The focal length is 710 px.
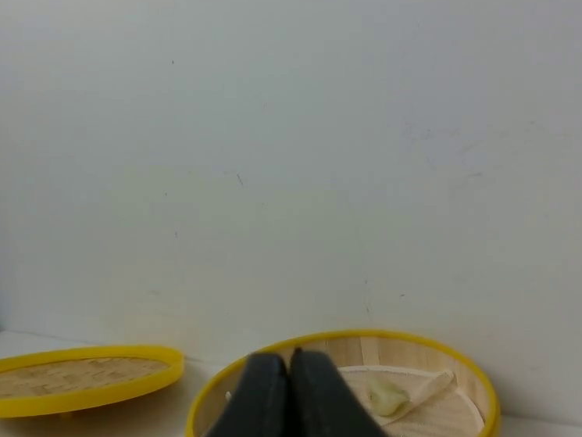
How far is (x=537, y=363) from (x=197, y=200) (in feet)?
1.28

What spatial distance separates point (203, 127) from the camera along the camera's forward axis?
29.93 inches

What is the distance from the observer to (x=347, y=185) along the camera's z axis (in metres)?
0.70

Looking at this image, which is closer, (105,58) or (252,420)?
(252,420)

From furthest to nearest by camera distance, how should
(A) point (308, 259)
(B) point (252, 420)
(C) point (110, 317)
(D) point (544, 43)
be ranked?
(C) point (110, 317) > (A) point (308, 259) > (D) point (544, 43) > (B) point (252, 420)

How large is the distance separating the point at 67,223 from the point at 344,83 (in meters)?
0.44

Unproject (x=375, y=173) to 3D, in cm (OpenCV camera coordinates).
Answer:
(8.0, -4.3, 68.0)

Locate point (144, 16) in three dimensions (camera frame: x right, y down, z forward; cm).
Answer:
(-15.5, -21.5, 75.0)

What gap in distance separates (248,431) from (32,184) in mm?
902

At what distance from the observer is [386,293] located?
717 millimetres

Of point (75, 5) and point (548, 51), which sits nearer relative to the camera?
point (548, 51)

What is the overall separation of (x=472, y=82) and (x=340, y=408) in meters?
0.56

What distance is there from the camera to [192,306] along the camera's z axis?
0.85m

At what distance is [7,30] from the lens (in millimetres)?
854

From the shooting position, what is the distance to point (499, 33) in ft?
1.93

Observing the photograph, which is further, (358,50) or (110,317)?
(110,317)

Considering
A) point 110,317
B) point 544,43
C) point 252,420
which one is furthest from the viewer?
point 110,317

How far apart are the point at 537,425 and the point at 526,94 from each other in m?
0.30

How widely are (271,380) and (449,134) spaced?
559 millimetres

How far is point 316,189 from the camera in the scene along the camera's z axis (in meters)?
0.72

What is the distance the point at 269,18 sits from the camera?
0.68 meters

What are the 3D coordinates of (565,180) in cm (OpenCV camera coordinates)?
(22.7, -3.2, 59.9)

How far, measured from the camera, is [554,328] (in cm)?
64.3
